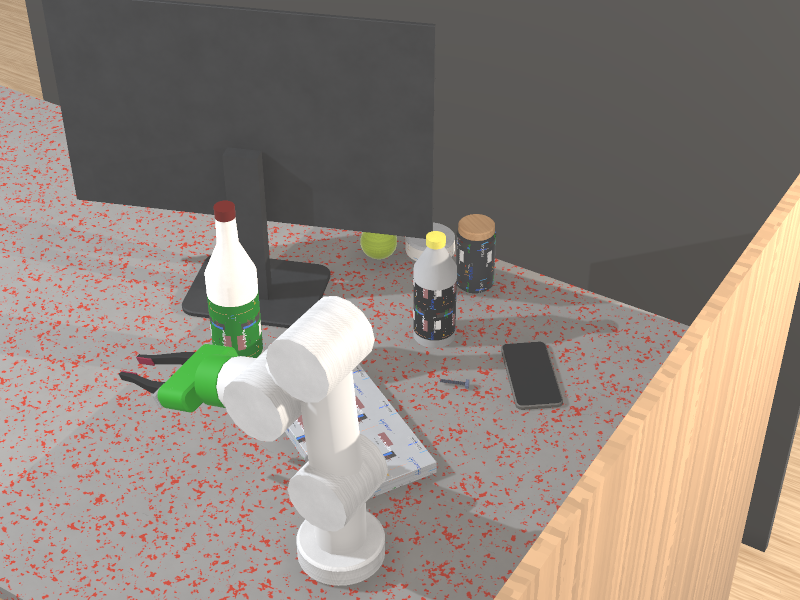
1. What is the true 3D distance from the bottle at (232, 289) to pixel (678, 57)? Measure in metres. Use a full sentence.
A string stretched from the bottle at (232, 289) to pixel (678, 57) would measure 0.84 meters.
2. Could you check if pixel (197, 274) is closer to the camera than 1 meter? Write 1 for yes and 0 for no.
0
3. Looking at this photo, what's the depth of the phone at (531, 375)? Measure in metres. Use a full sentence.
In this image, the depth of the phone at (531, 375) is roughly 2.06 meters.
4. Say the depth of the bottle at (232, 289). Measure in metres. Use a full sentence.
The camera is separated from the bottle at (232, 289) by 1.95 meters.
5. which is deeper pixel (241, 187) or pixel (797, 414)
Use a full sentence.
Looking at pixel (241, 187) and pixel (797, 414), the one further back is pixel (797, 414).
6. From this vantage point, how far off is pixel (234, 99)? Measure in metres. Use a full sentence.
Pixel (234, 99) sits 2.02 meters from the camera.
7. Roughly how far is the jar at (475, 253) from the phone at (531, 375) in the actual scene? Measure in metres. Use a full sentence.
As the crow flies, the jar at (475, 253) to the phone at (531, 375) is 0.24 meters.
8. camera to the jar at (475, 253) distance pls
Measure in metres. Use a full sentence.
In this image, the depth of the jar at (475, 253) is roughly 2.18 meters.
